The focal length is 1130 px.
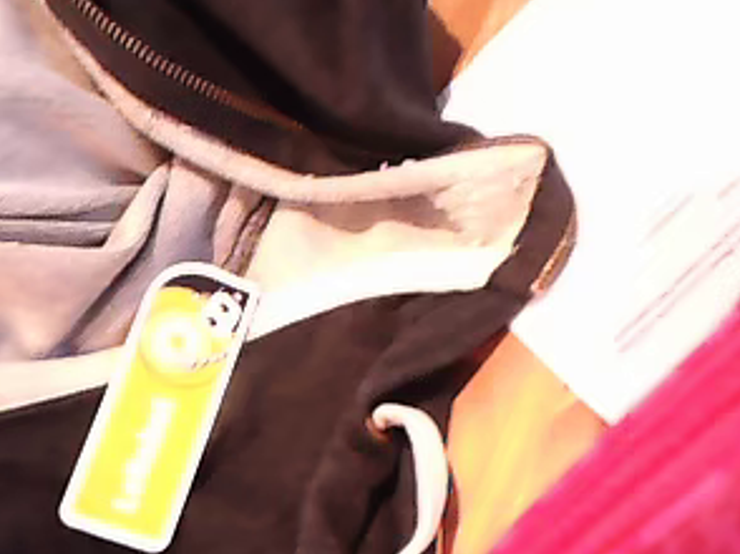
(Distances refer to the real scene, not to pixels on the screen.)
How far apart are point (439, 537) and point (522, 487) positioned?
0.03 meters

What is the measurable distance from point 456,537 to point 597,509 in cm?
23.0

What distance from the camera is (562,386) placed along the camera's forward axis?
350mm

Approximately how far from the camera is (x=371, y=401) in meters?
0.34

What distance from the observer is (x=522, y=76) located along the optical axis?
425mm

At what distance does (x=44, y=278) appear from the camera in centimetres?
37.3

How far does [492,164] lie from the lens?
1.252ft

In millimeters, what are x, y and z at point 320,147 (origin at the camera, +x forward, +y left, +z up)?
(413, 17, 46)

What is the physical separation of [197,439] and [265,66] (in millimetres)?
130

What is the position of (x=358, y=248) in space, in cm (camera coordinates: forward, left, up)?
(41.0, 0.4, 1.0)

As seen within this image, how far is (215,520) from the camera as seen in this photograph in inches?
14.65

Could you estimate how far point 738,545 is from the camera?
0.433 ft

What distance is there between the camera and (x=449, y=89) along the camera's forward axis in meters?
0.44

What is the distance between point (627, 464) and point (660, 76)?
0.29 m

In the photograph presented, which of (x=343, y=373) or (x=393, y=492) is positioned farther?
(x=343, y=373)

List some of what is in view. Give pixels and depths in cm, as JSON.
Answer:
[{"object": "yellow tag", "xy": [164, 404], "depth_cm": 38.3}]

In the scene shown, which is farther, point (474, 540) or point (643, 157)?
point (643, 157)
